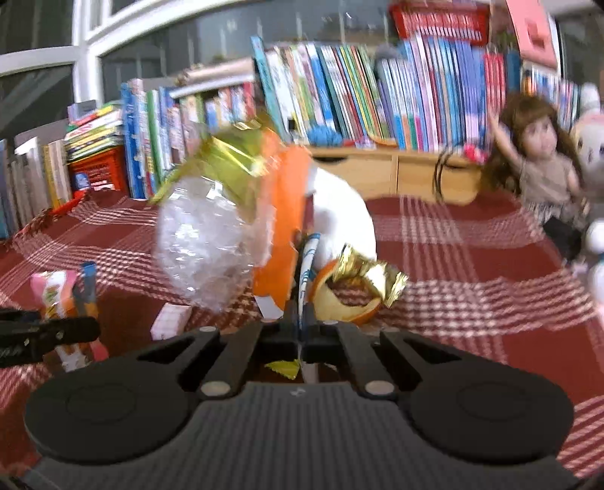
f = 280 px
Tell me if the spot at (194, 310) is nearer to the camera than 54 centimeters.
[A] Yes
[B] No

[A]

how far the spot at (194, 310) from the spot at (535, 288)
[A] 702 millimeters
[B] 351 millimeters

[B]

